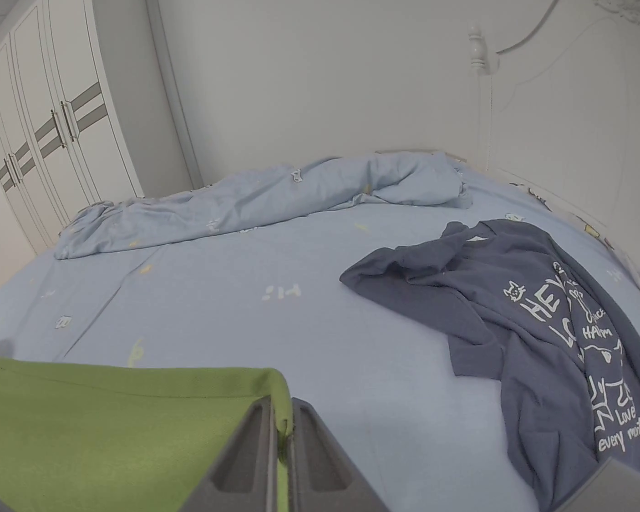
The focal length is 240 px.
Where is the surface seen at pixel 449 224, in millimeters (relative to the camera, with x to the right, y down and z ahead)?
(215, -54, 376)

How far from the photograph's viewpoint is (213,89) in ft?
3.85

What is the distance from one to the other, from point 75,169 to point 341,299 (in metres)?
1.60

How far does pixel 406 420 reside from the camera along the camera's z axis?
0.15m

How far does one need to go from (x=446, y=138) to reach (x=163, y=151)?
1681 mm

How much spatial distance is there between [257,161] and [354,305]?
1.37 metres

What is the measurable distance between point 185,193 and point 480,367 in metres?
0.95

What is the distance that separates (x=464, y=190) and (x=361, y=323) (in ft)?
1.56

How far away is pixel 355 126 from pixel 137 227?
4.094 ft

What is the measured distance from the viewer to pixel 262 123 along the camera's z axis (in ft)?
4.24

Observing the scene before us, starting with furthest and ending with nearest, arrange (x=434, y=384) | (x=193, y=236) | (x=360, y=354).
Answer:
1. (x=193, y=236)
2. (x=360, y=354)
3. (x=434, y=384)

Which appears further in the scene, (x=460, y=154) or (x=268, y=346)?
(x=460, y=154)

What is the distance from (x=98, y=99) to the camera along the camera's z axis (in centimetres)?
70.9

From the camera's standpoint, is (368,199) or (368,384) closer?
(368,384)

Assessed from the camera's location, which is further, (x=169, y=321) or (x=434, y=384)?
(x=169, y=321)

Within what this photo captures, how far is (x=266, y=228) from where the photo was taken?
494 millimetres

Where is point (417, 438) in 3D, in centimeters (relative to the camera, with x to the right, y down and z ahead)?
(7.8, 13.1, 14.2)

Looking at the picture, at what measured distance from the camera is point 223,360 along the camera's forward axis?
0.21m

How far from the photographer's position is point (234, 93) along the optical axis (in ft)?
3.93

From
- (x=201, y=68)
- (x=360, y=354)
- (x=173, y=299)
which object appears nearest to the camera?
(x=360, y=354)

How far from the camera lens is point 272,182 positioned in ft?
1.90

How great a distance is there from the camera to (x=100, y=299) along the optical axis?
310 mm

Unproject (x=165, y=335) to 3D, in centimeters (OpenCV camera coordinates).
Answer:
(-18.7, 9.5, 23.9)
